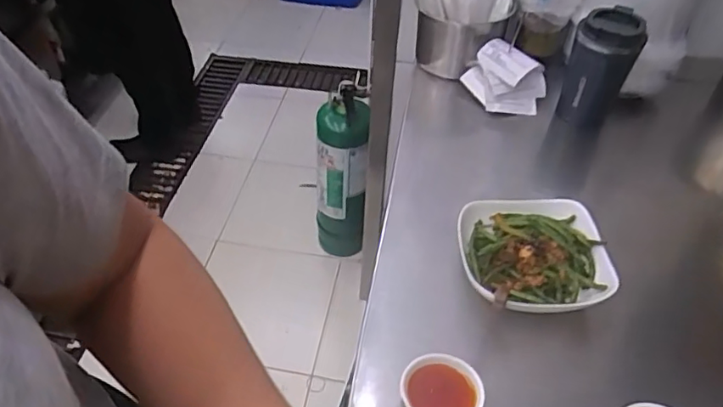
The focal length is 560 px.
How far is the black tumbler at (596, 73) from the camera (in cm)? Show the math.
Opposite edges: (627, 7), (565, 120)
Real span ~ 18.0 cm
Apparent span = sqrt((627 - 565)**2 + (120 - 7)**2) = 129 px
Depth = focal length * real span / apparent span = 560 * 18.0 / 129 = 78.1 cm
